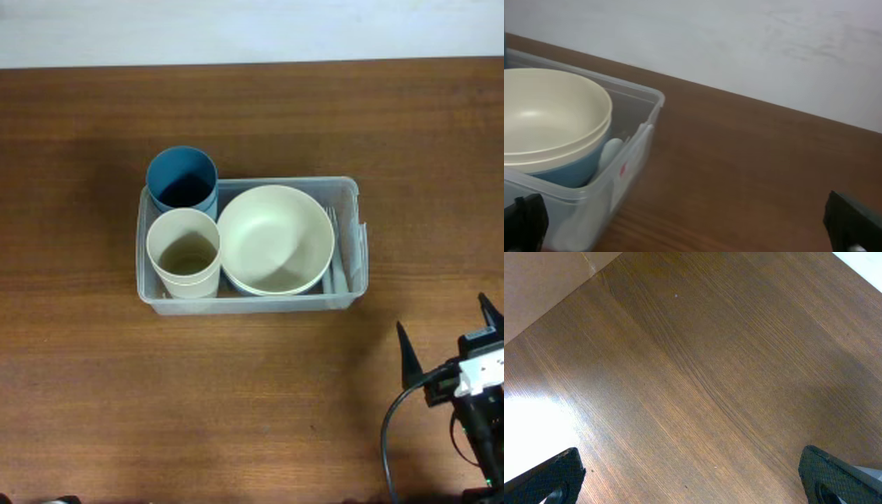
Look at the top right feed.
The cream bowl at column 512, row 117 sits 0.315 metres from the gripper's fingertips.
